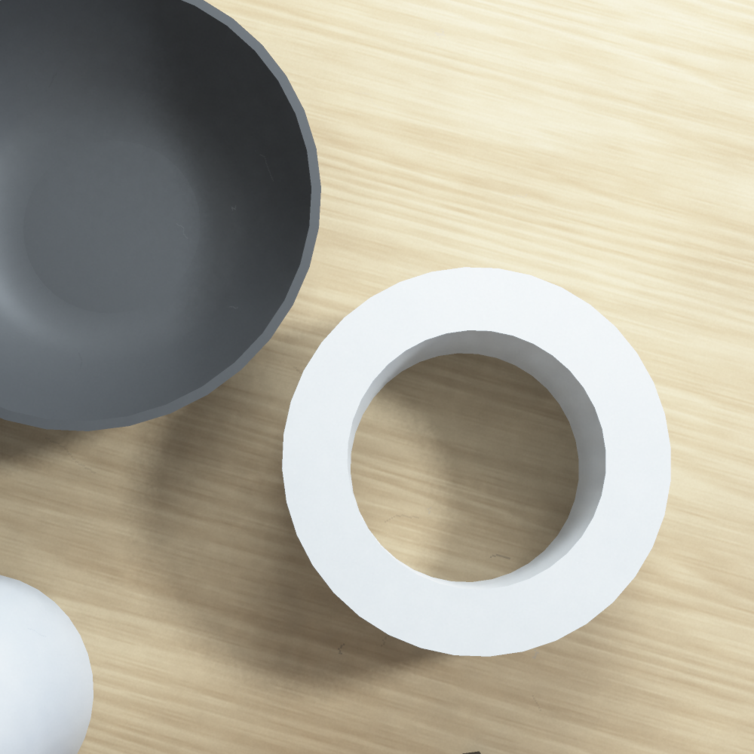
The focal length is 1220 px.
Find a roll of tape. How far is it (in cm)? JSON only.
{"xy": [593, 410], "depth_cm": 36.2}
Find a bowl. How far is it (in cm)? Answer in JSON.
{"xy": [142, 206], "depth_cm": 41.2}
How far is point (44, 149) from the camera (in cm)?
41.4
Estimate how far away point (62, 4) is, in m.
0.389
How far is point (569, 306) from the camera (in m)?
0.363
